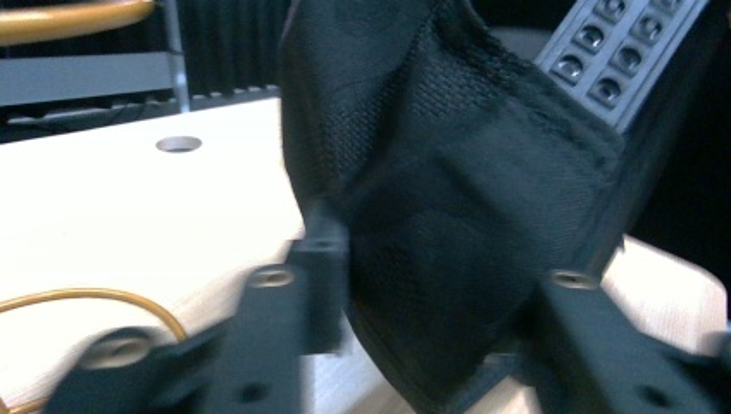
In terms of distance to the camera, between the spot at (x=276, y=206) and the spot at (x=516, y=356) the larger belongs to the spot at (x=276, y=206).
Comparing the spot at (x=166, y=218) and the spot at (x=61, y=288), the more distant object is the spot at (x=166, y=218).
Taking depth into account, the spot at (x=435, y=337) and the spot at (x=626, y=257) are 36 centimeters apart.
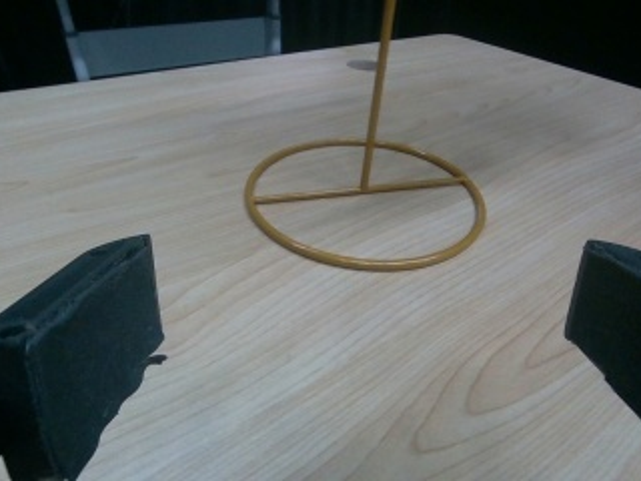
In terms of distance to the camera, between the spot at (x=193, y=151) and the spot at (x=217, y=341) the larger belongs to the spot at (x=193, y=151).
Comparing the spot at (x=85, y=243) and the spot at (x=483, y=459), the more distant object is the spot at (x=85, y=243).
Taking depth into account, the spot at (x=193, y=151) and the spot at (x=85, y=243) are 12 centimeters apart.
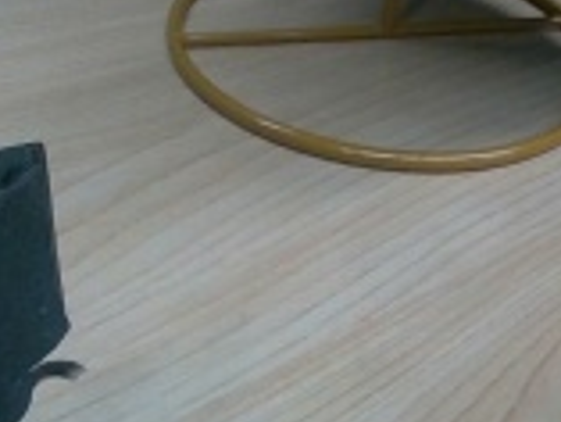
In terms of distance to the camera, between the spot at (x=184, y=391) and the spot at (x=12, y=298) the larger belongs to the spot at (x=184, y=391).
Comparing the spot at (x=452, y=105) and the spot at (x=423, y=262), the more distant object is the spot at (x=452, y=105).
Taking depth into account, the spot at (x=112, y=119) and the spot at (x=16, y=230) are 16 centimeters apart.
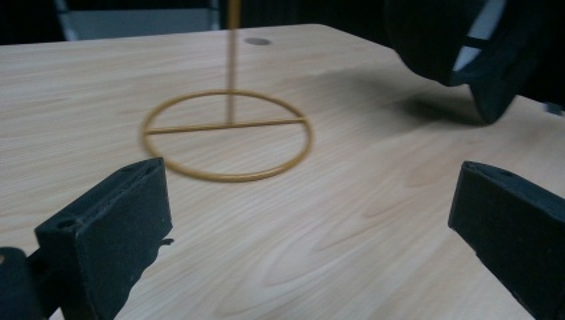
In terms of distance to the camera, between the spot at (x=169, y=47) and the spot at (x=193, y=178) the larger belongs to the spot at (x=169, y=47).
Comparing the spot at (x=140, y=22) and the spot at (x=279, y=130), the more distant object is the spot at (x=140, y=22).
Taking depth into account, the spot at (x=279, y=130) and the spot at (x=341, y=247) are 14 centimeters apart.
